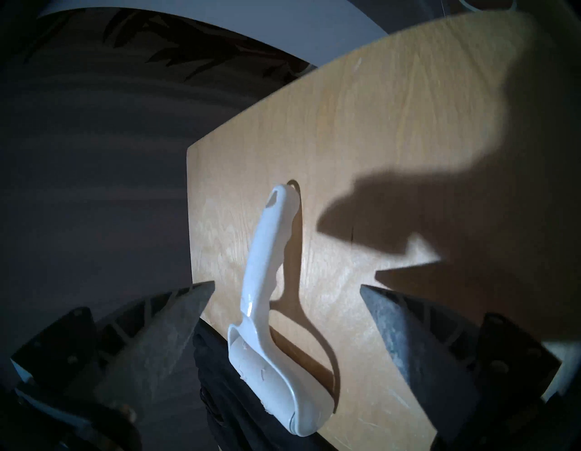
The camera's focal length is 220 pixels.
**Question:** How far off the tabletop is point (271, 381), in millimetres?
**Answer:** Its height is 35 millimeters.

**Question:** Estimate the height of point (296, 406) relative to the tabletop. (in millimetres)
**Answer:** It's 36 millimeters up.

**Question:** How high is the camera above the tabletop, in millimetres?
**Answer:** It's 117 millimeters up.

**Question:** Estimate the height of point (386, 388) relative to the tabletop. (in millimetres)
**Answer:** It's 0 millimeters up.

